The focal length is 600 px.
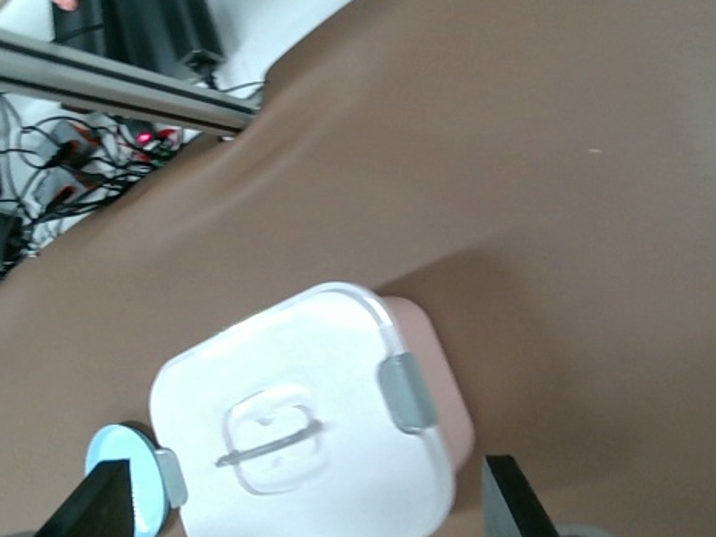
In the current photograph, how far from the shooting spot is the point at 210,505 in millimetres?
626

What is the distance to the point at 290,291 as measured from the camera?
750mm

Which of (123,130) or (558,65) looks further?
(123,130)

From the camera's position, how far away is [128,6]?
80.7 cm

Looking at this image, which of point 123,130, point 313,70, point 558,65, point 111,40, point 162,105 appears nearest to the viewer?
point 558,65

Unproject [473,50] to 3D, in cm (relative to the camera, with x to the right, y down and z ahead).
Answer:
(12.0, -22.8, 61.6)

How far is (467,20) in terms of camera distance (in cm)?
61.7

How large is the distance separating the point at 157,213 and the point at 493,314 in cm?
51.3

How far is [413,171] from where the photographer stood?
0.66 metres

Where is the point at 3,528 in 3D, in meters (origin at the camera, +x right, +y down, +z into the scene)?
(-0.669, 0.492, 1.117)

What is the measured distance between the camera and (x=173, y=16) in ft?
2.50

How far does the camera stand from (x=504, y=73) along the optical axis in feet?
1.97

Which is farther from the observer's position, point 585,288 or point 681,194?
point 585,288

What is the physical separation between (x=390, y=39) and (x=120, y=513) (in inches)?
24.23

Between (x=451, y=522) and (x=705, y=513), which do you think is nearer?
(x=705, y=513)

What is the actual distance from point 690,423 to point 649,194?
20.9 cm

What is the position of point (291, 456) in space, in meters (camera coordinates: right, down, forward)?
(-0.063, 0.179, 0.570)

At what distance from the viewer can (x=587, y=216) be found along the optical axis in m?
0.57

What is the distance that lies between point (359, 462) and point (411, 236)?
0.827 feet

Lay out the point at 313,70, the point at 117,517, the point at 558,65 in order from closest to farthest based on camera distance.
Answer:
the point at 117,517 → the point at 558,65 → the point at 313,70

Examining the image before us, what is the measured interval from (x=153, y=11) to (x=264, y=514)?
0.65 meters

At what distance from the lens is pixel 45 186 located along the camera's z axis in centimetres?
96.2

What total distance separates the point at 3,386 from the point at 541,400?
3.224 ft
